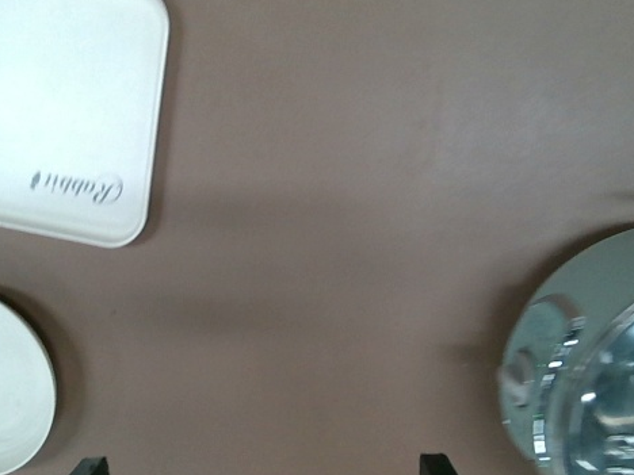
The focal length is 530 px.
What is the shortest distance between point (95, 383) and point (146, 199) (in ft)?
0.62

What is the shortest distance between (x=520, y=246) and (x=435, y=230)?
2.84 inches

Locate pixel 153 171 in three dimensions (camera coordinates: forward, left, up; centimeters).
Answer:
(46.3, 14.4, 5.8)

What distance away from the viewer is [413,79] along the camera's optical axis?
1.431ft

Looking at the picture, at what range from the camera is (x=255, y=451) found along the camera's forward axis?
0.49 meters

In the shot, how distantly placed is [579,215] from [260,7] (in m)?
0.31

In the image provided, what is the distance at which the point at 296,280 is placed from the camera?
0.47 m

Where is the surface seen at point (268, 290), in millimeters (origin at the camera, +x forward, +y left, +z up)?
(469, 43, -48)

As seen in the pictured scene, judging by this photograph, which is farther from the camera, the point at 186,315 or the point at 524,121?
the point at 186,315

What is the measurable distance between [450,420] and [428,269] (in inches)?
5.56

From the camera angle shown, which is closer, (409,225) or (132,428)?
(409,225)

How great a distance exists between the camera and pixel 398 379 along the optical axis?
1.538 ft

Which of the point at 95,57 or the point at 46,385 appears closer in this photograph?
the point at 95,57

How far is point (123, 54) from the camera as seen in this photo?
1.476 feet

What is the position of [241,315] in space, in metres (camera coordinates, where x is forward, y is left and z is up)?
(0.474, 0.069, -0.072)

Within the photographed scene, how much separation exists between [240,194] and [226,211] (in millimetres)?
20

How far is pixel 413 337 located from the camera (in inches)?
18.22

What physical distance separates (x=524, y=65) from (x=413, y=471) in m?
0.37

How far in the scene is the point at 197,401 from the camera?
1.601 feet

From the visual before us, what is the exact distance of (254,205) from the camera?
0.46 meters

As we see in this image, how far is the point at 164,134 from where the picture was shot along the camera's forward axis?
45.9 centimetres
